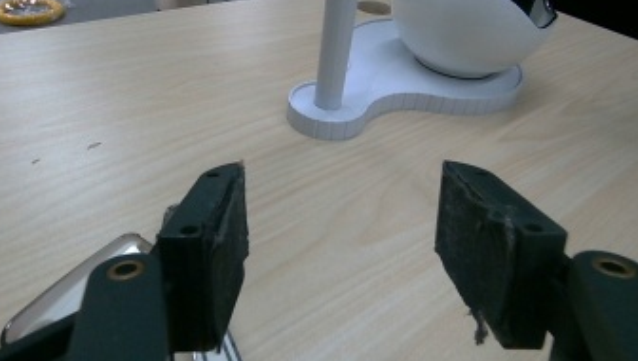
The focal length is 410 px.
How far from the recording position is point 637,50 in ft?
1.588

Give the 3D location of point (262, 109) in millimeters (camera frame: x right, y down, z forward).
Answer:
(-42, -53, 306)

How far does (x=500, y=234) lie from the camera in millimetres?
76

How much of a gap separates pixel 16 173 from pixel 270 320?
17.1cm

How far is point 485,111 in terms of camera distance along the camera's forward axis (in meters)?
0.334

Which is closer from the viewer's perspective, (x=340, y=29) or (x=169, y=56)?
(x=340, y=29)

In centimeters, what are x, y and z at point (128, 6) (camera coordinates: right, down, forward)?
(-96.7, -88.1, 202.5)

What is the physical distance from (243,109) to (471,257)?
9.59 inches

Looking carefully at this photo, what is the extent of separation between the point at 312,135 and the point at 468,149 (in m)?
0.113

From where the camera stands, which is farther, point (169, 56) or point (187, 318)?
point (169, 56)

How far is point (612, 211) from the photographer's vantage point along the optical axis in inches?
10.43

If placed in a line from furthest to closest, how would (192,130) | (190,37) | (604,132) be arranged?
(190,37), (604,132), (192,130)

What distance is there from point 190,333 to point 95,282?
0.019m

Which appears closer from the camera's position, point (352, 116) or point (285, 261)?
point (285, 261)

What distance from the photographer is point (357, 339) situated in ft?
0.597

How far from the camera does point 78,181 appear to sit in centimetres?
23.1

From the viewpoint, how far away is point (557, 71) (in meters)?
0.418

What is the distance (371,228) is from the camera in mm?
230

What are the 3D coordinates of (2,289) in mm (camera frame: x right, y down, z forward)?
(-139, 48, 179)

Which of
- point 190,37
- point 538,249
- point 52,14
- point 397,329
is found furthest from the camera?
point 52,14

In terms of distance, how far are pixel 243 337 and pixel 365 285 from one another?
0.062m

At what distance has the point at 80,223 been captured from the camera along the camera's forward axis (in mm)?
210

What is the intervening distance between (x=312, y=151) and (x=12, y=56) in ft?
0.872
